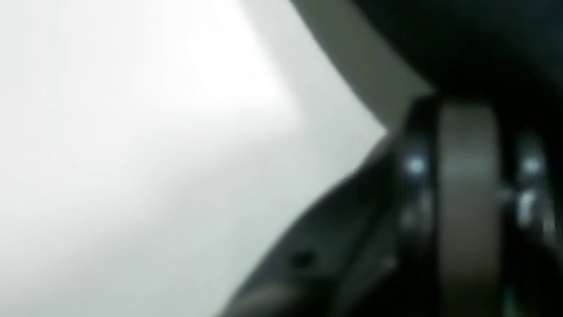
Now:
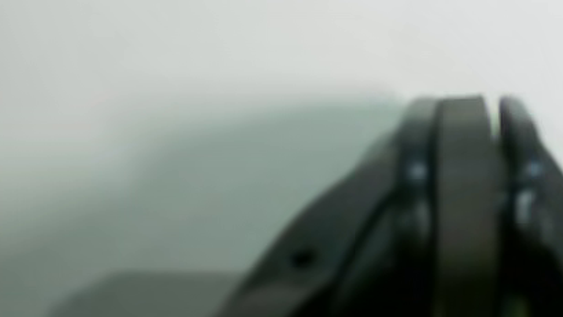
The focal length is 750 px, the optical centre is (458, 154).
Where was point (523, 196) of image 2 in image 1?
on the gripper
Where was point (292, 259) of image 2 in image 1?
on the gripper
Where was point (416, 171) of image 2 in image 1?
on the gripper
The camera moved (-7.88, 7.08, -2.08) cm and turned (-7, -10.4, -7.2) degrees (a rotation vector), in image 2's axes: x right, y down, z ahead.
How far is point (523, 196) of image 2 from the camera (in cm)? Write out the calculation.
In image 1: it moves with the camera, so can't triangulate
Depth by eye ≈ 9.4 cm
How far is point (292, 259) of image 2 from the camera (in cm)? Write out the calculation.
In image 1: it moves with the camera, so can't triangulate
Depth by eye ≈ 8.6 cm
